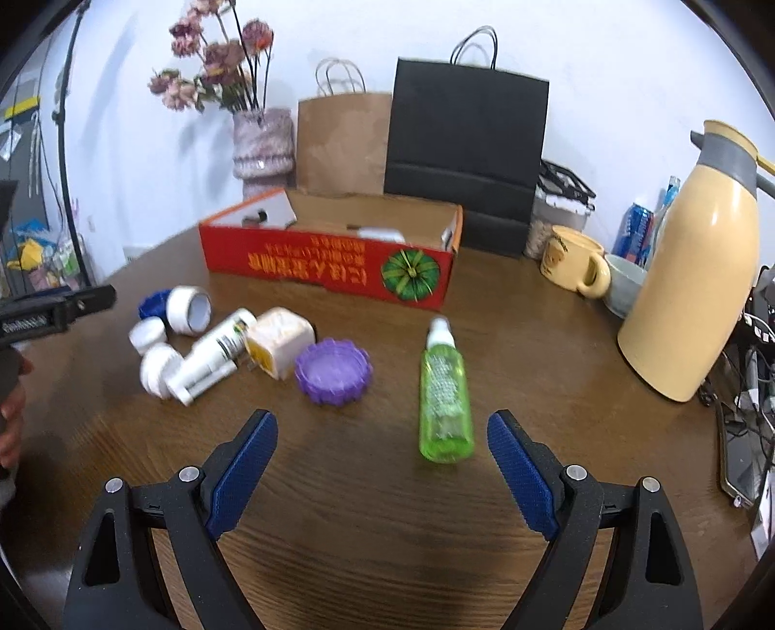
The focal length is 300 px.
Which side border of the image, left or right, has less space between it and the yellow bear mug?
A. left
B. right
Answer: B
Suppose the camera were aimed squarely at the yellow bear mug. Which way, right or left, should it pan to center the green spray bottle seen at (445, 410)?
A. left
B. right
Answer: A
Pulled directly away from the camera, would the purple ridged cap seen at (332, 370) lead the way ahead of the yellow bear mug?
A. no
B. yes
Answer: A
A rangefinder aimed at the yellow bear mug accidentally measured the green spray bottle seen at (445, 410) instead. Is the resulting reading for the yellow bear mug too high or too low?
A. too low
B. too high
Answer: A
